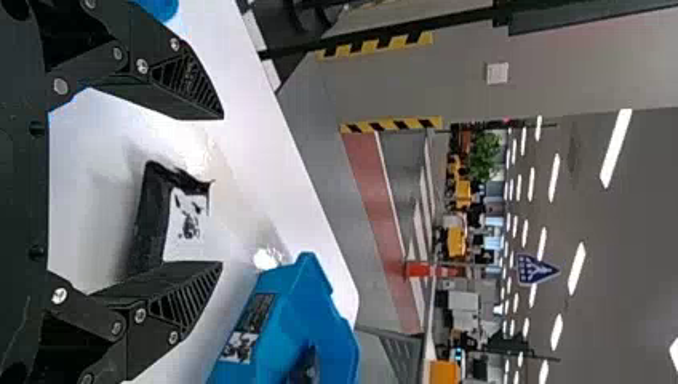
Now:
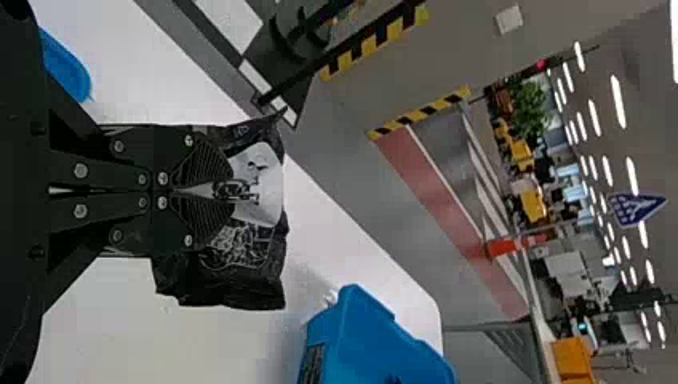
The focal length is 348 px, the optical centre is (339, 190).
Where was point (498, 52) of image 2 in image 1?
[478, 97]
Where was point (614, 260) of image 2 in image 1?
[503, 310]
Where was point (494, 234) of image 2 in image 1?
[415, 256]
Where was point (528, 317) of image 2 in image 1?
[421, 335]
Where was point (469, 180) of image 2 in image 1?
[411, 201]
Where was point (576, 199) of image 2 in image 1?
[492, 248]
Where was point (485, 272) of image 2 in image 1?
[396, 287]
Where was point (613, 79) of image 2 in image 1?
[556, 157]
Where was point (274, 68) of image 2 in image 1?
[275, 29]
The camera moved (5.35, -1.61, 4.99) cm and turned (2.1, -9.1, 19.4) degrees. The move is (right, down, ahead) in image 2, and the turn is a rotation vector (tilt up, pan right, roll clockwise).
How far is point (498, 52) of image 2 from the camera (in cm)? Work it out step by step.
Same point in image 1: (478, 97)
Lens distortion: small
Without the rotation = (478, 97) rotated by (-2.1, 9.1, -19.4) degrees = (503, 51)
Parallax in x = 503 - 498 = 5 px, too small to triangulate
Depth ~ 213.6 cm
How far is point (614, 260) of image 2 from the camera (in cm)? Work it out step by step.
Same point in image 1: (503, 310)
Lens distortion: small
Without the rotation = (503, 310) rotated by (-2.1, 9.1, -19.4) degrees = (616, 259)
Parallax in x = 616 - 614 = 2 px, too small to triangulate
Depth ~ 844.5 cm
